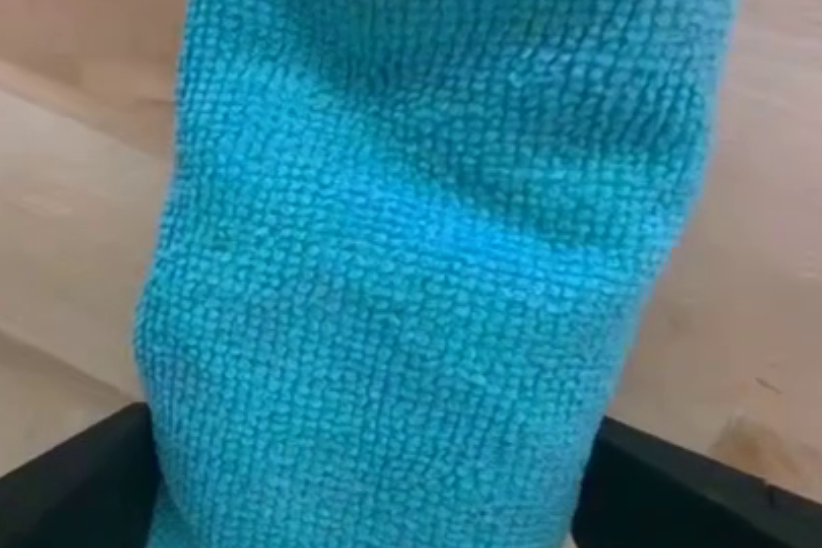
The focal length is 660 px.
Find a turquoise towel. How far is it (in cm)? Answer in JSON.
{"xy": [447, 104], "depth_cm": 8.1}
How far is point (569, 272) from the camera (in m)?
0.079
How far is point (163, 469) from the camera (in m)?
0.096
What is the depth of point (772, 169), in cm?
9.8
